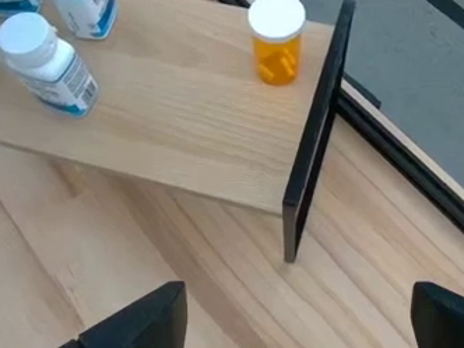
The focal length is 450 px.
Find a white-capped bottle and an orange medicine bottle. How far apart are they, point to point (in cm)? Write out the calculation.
White-capped bottle: at (44, 58), depth ~ 34.2 cm
Orange medicine bottle: at (276, 14), depth ~ 35.2 cm
Difference in the image plane ~ 18.0 cm
Depth difference = 35.2 - 34.2 = 1.0 cm
Distance = sqrt(difference in the image plane**2 + depth difference**2) = sqrt(18.0**2 + 1.0**2) = 18.0 cm
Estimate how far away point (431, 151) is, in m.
1.468
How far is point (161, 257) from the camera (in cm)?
51.3
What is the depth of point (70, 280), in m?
0.509
